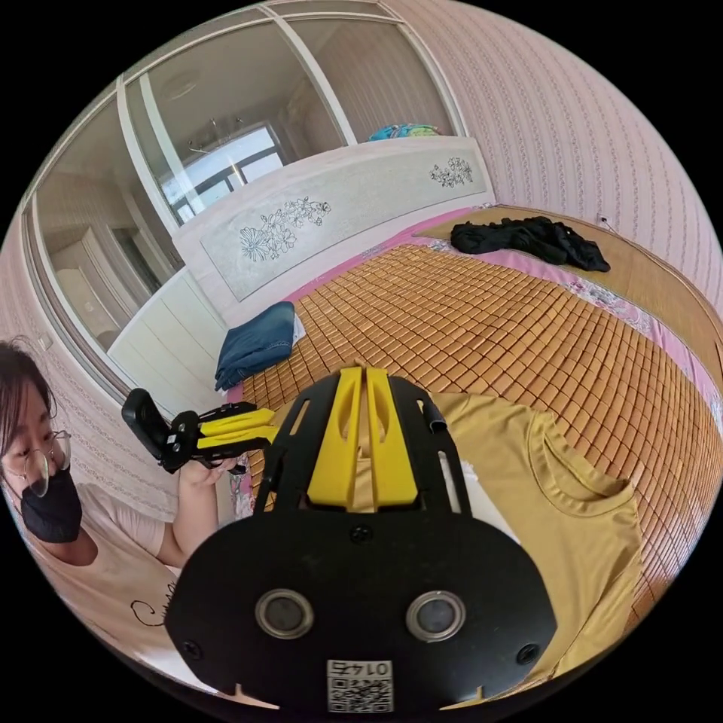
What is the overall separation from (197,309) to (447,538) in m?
1.27

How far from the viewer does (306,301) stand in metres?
0.81

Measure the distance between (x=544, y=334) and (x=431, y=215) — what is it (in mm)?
1050

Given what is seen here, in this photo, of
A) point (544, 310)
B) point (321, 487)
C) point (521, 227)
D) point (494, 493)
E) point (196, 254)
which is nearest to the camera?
point (321, 487)

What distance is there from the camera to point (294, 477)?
62 millimetres

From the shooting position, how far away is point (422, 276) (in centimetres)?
65.2

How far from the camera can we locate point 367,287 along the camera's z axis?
71.7 centimetres

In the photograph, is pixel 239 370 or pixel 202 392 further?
pixel 202 392

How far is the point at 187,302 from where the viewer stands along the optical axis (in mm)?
841

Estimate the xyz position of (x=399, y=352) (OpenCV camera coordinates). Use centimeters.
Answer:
(8.0, -3.3, 45.1)

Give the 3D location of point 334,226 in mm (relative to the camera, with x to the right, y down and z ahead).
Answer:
(-133, -664, 863)

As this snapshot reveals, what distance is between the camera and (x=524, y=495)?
0.20m

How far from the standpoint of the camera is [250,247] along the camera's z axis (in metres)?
0.76

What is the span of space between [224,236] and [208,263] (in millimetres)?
132

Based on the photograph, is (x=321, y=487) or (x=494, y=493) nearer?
(x=321, y=487)

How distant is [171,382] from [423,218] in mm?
1768

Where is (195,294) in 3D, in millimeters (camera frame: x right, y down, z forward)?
(-848, -371, 843)

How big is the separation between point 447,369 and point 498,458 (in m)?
0.18

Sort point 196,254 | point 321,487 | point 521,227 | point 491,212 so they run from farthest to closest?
point 491,212
point 196,254
point 521,227
point 321,487

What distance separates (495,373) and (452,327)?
6.03 inches

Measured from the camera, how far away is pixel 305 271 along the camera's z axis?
0.92 m

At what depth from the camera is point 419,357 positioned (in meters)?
0.42

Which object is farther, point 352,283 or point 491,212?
point 491,212
